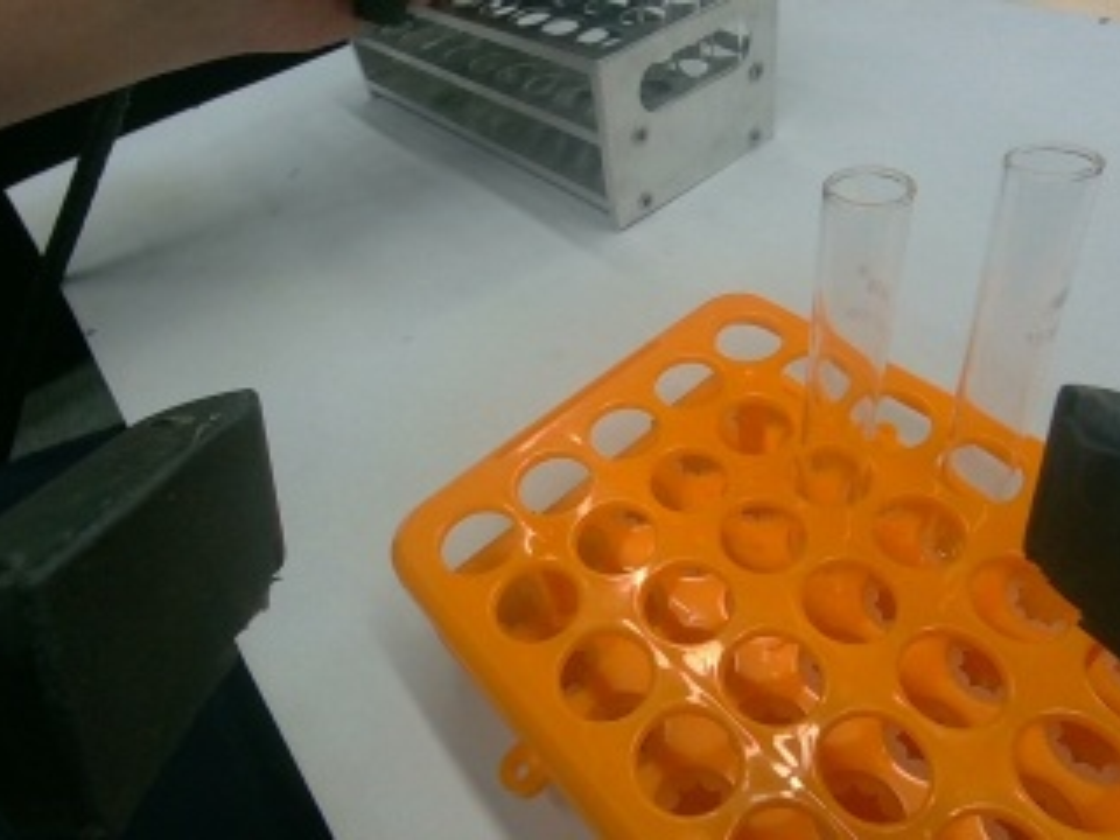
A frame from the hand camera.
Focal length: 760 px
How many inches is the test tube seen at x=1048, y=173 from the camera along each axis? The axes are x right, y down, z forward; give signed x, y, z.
(2.8, -1.6, 4.8)
